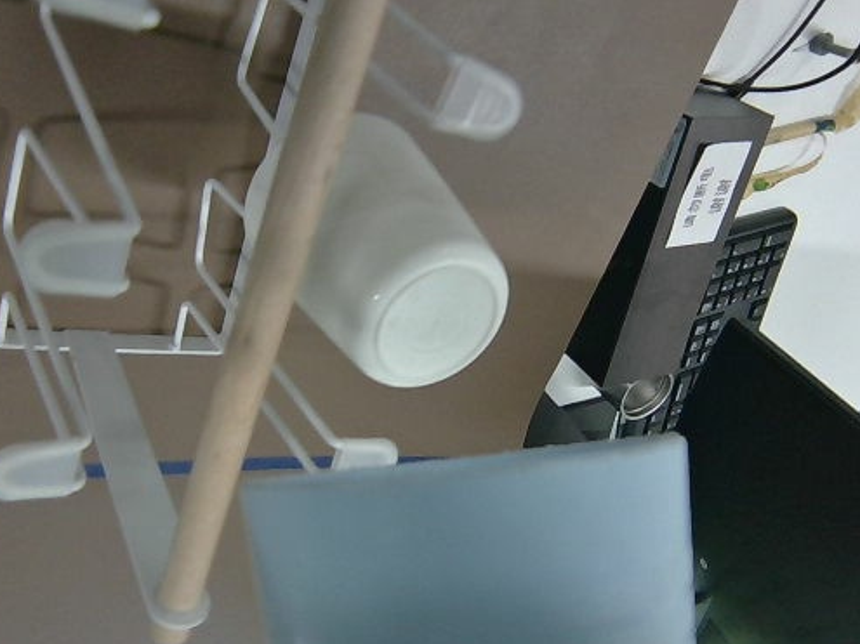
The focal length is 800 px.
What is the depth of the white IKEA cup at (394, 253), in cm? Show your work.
Real size ≈ 6.2 cm
Edge pixels: (311, 318), (460, 203)
Apparent size = √((460 - 311)² + (318 - 203)²) = 188 px
Depth = focal length · real size / apparent size = 800 · 6.2 / 188 = 26.4 cm
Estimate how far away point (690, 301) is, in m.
0.647
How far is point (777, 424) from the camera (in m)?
0.530
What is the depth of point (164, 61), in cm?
32.6
